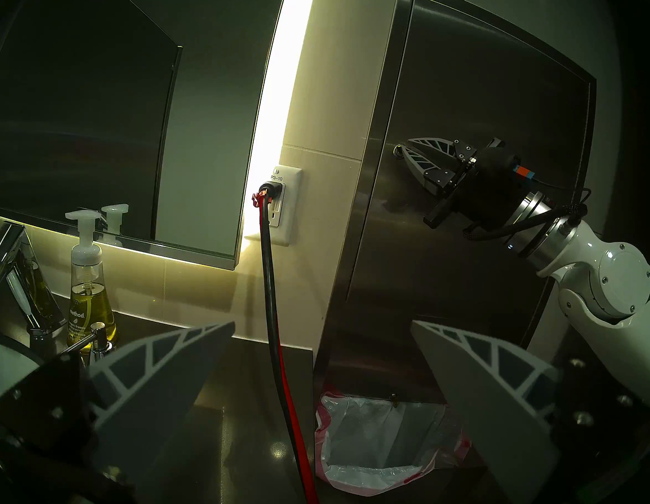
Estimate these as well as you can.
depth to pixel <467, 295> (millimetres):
471
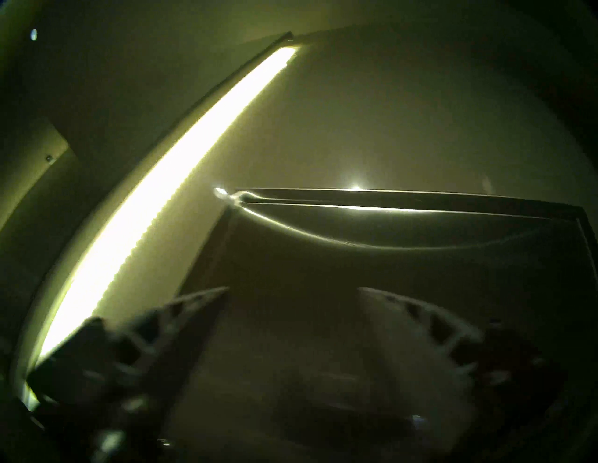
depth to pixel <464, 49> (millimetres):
551
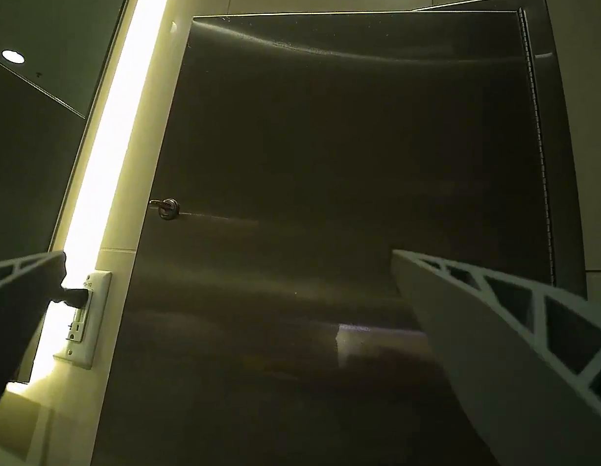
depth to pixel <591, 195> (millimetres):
439
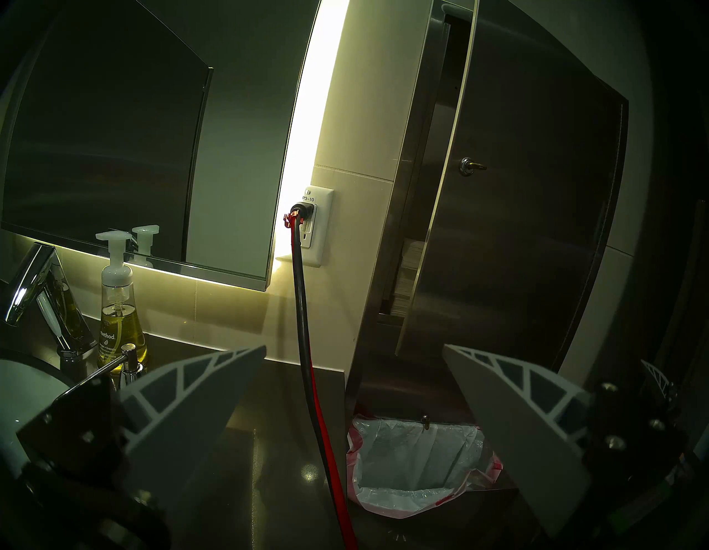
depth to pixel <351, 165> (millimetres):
396
